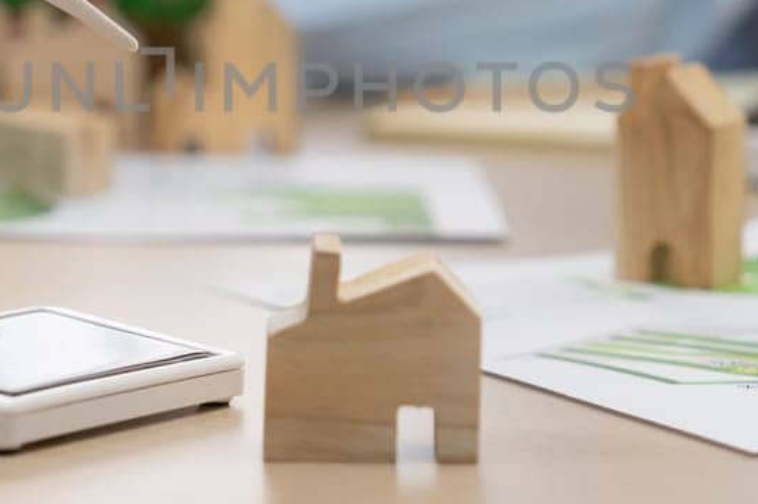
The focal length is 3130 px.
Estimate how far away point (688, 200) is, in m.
0.986
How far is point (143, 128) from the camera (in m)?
1.342
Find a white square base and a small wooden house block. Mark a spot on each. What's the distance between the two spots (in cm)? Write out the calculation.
White square base: pixel (21, 380), depth ≈ 78.4 cm
Small wooden house block: pixel (373, 363), depth ≈ 77.7 cm
Gap across the image ≈ 8.8 cm
Depth gap = 78.4 − 77.7 = 0.7 cm
Straight-line distance = √(gap across the image² + depth gap²) = √(8.8² + 0.7²) = 8.8 cm
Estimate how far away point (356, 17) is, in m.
1.535
